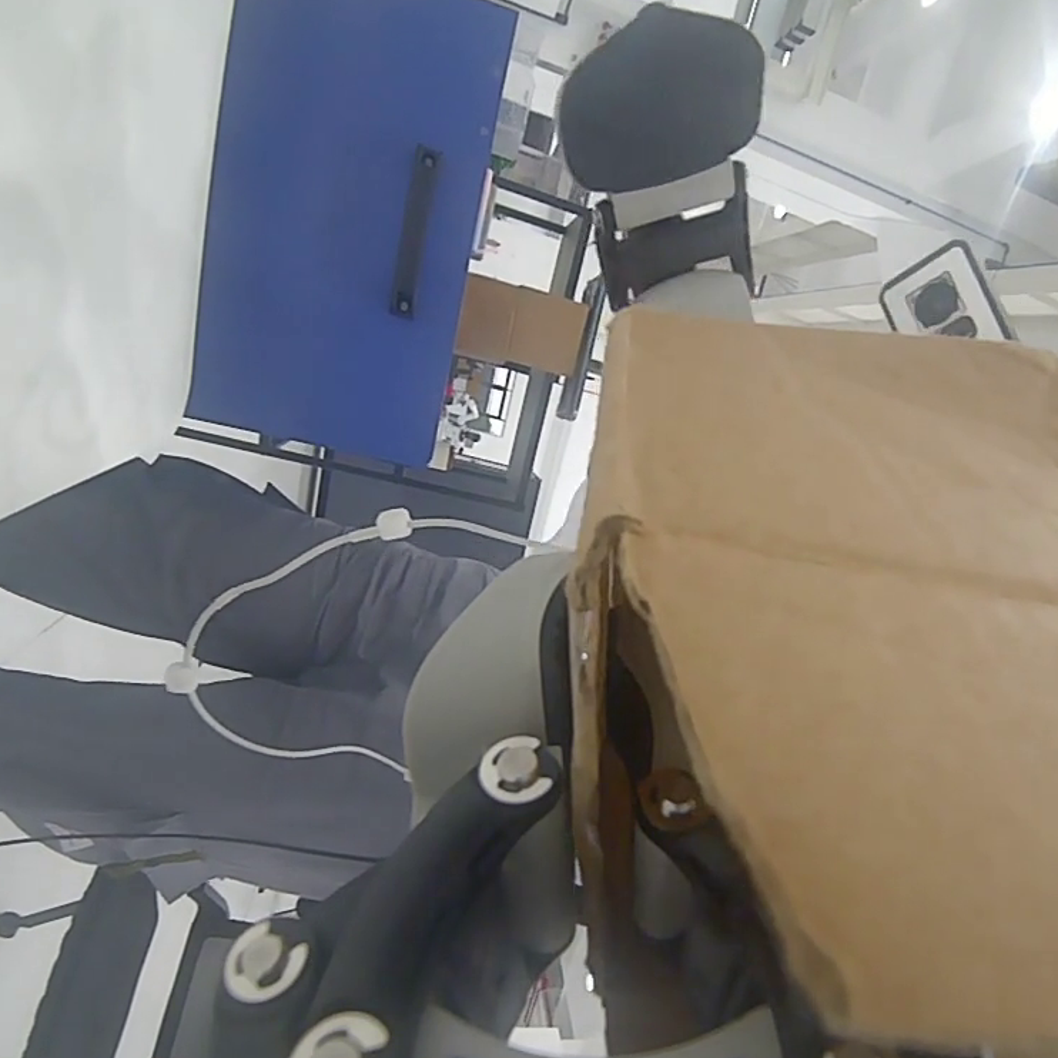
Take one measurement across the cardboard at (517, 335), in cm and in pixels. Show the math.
True span: about 8.5 cm
Opposite edges: (510, 366), (530, 288)
Span in pixels = sqrt((530 - 510)^2 + (366 - 288)^2) = 81 px
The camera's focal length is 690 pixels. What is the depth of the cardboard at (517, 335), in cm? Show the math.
Depth = focal length * true span / span in pixels = 690 * 8.5 / 81 = 72.4 cm
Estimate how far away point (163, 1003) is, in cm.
144.5
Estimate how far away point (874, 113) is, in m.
5.576
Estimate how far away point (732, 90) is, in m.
0.183
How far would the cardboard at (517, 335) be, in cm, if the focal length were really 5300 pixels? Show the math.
Depth = focal length * true span / span in pixels = 5300 * 8.5 / 81 = 556.2 cm
